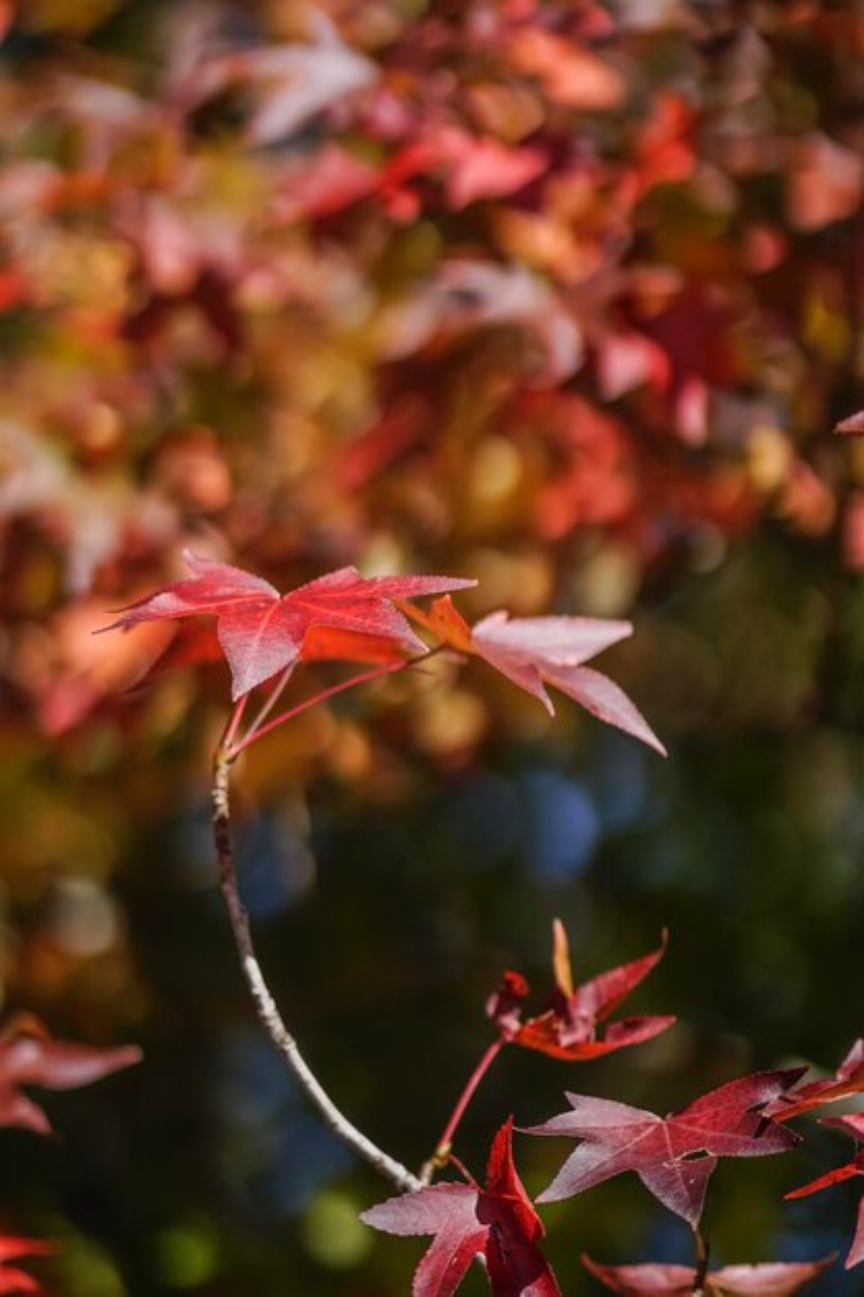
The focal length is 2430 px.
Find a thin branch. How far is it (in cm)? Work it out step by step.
Location: (266, 997)
Edge pixels: (216, 757), (398, 1188)
Apparent size = sqrt((398 - 216)^2 + (1188 - 757)^2) = 468 px
True size: about 11.9 cm
Depth = focal length * true size / apparent size = 2430 * 11.9 / 468 = 61.8 cm
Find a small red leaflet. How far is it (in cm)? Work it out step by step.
Location: (286, 616)
Edge pixels: (104, 628), (473, 583)
Apparent size = sqrt((473 - 104)^2 + (628 - 583)^2) = 372 px
True size: about 9.6 cm
Depth = focal length * true size / apparent size = 2430 * 9.6 / 372 = 62.7 cm
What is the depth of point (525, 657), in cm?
66.8
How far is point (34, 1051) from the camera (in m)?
0.80
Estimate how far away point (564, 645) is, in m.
0.68
